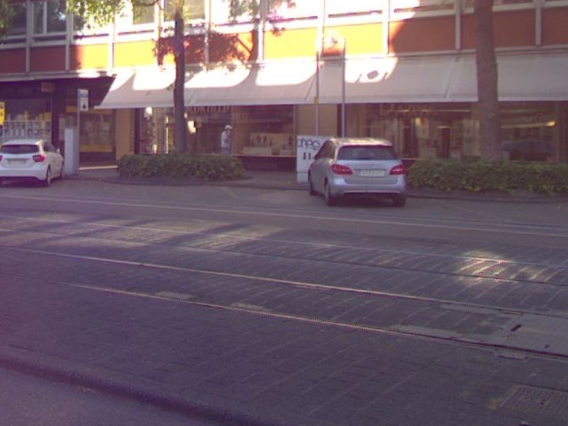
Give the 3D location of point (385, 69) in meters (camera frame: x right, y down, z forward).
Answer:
(3.20, -4.61, 29.33)

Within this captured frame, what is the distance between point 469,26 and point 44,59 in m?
17.3

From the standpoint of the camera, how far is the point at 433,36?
28.8 m

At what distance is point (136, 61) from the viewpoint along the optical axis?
110 feet

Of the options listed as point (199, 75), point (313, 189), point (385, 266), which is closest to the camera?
point (385, 266)

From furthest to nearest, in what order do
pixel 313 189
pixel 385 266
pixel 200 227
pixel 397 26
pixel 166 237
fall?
1. pixel 397 26
2. pixel 313 189
3. pixel 200 227
4. pixel 166 237
5. pixel 385 266

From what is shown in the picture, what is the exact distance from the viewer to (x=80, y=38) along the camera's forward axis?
114 ft

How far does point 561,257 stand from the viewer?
414 inches

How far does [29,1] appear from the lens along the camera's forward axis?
3547cm

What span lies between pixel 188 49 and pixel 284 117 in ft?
23.7

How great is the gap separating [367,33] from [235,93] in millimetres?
4938

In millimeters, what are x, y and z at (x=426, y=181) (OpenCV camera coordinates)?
(3520, -846, 23728)

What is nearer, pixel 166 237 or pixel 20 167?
pixel 166 237

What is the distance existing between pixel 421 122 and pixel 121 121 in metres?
14.7

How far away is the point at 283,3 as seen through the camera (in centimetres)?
3088

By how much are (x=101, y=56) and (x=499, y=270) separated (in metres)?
27.4

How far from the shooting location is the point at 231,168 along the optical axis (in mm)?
27737

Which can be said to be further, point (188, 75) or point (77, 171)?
point (188, 75)

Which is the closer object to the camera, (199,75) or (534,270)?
(534,270)

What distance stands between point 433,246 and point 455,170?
12134mm

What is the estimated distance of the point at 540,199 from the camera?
72.9ft

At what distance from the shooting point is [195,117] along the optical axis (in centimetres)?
3511

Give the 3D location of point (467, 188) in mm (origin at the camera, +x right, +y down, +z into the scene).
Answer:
(4360, -659, 22947)
